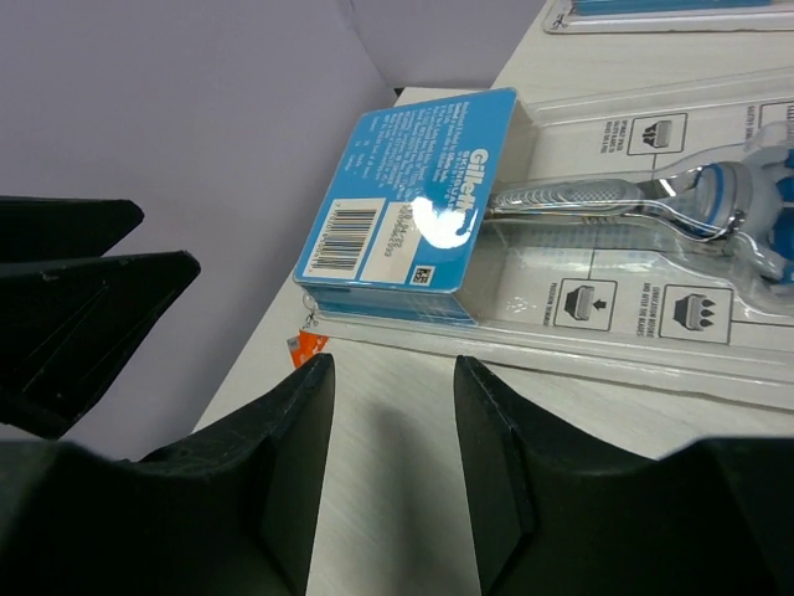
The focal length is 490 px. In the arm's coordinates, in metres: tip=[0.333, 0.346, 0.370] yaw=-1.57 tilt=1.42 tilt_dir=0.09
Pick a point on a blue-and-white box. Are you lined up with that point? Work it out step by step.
Blue-and-white box: at (395, 248)
Going straight down, the gripper lands at: (411, 375)
Error right in the picture ≈ 0.006 m (measured in the arm's xy plane; from this camera angle, the point appears left of the landing spot)
Error up in the picture ≈ 0.036 m
Picture right, in the arm's axes = (cos(yaw), sin(yaw)) = (cos(-1.57), sin(-1.57)) = (0.001, -1.000)
Picture up, in the arm's axes = (-sin(yaw), cos(yaw)) = (1.000, 0.001)
Move = error right × picture right + error up × picture up = 0.006 × (0.001, -1.000) + 0.036 × (1.000, 0.001) = (0.036, -0.006) m
New position = tip + move = (0.333, 0.346) + (0.036, -0.006) = (0.369, 0.340) m
Length of the move = √(0.036² + (-0.006)²) = 0.036 m
Lined up (within 0.02 m)? 0.036 ≥ 0.02, so no
